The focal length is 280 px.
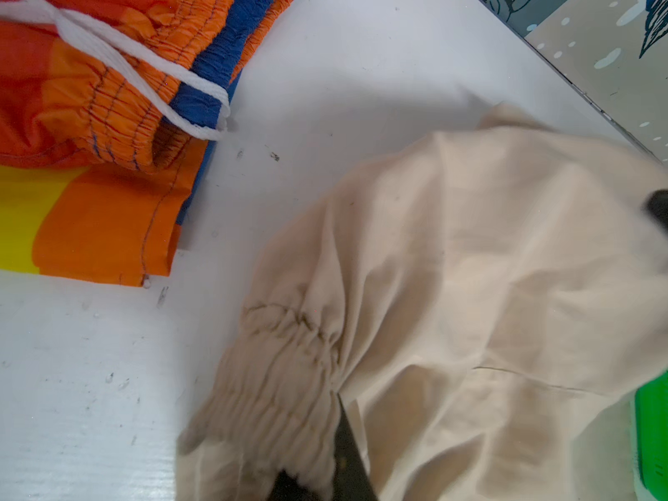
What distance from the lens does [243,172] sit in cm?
18.3

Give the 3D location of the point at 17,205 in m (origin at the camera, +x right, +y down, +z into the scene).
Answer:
(-0.132, -0.018, 0.109)

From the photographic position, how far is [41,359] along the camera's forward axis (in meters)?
0.132

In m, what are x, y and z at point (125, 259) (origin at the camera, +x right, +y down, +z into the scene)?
(-0.096, 0.004, 0.123)

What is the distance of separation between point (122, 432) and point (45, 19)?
0.182 meters

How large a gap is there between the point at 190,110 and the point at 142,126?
2.5cm

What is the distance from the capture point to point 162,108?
0.126 metres

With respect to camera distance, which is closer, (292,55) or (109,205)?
(109,205)

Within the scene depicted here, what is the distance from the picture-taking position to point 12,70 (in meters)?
0.096

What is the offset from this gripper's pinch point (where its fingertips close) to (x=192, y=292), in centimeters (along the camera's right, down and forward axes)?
(-7.9, -2.6, 6.9)

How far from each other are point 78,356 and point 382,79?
0.909 feet

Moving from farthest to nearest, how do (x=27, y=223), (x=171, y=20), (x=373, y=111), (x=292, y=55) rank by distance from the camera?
(x=373, y=111) → (x=292, y=55) → (x=171, y=20) → (x=27, y=223)

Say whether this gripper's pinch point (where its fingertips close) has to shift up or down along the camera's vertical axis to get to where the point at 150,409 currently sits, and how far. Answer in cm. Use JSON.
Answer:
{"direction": "down", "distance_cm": 3.3}

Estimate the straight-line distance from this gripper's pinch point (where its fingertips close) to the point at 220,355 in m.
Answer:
0.098

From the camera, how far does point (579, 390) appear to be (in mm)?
228

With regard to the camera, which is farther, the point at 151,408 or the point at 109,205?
the point at 151,408

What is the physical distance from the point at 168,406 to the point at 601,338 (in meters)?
0.301

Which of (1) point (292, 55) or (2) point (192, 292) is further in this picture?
(1) point (292, 55)

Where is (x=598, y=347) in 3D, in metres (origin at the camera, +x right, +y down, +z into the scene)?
(0.197, 0.067, 0.224)

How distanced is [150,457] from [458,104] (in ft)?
1.168

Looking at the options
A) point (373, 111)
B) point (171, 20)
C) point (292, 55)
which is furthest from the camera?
point (373, 111)

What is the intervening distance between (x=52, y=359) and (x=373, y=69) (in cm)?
28.2

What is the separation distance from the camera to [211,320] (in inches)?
6.62

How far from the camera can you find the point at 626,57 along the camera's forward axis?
392mm

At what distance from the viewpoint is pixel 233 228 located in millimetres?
178

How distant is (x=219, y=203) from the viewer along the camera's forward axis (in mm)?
175

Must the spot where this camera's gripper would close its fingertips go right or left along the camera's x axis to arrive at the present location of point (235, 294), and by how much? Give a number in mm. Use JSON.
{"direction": "left", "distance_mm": 57}
